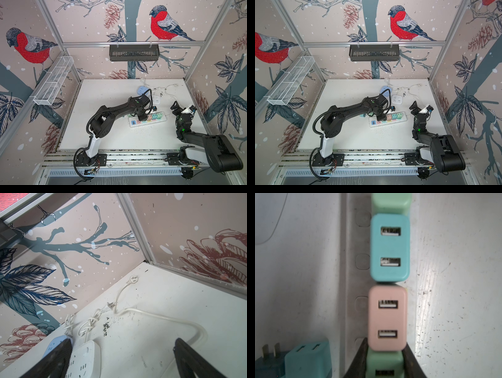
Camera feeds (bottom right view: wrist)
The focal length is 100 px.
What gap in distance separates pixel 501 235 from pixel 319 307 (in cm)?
27.1

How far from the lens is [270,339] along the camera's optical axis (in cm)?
14.4

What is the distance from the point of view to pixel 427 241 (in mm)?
138

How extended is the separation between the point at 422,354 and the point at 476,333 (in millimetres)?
84

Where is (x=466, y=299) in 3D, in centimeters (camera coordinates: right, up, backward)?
(12.7, -1.9, -14.3)

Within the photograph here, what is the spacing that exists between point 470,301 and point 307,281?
226 mm

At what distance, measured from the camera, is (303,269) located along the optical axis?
0.139 meters

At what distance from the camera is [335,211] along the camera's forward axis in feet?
0.443

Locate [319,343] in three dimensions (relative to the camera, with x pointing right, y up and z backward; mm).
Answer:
(-76, -69, -139)

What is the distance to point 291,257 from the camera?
0.454ft

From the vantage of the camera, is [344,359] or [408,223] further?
[344,359]

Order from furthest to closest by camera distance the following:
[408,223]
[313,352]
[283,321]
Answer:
[283,321]
[313,352]
[408,223]

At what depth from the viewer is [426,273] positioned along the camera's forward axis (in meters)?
0.140

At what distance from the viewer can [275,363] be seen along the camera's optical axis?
0.123 meters

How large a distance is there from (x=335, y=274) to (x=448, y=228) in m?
0.164

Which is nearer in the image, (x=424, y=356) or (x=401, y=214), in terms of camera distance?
(x=401, y=214)

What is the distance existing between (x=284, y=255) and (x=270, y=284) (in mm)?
39

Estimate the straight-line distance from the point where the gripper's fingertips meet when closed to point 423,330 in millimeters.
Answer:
78

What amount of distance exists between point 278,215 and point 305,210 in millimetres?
32

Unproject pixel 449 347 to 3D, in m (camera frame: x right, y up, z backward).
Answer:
(0.103, -0.084, -0.146)

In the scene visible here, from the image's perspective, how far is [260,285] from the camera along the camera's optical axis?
0.140 m

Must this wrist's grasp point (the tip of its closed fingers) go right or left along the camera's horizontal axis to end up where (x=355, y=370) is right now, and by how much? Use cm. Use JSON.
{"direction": "left", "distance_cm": 1.8}

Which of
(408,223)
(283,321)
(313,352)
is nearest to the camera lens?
(408,223)

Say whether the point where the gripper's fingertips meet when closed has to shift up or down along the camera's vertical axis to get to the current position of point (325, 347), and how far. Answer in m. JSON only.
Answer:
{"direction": "down", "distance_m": 0.022}

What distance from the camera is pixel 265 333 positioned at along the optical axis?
14.4cm

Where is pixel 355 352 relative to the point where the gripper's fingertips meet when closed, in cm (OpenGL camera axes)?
(-2.9, -1.8, -2.0)
